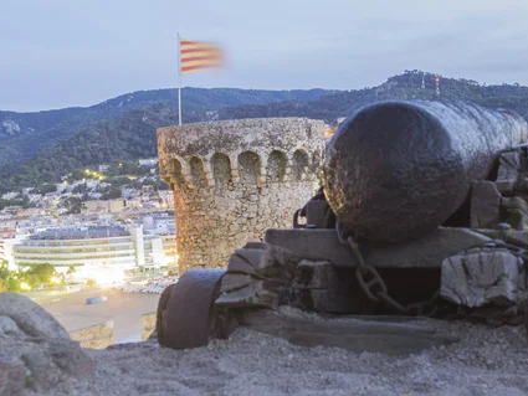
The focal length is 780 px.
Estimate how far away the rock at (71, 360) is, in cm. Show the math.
Opposite edges: (54, 340), (86, 375)
True size ≈ 19.3 cm
Size in pixels = sqrt((86 - 54)^2 + (375 - 340)^2) = 47 px
Depth = focal length * true size / size in pixels = 780 * 19.3 / 47 = 320.3 cm
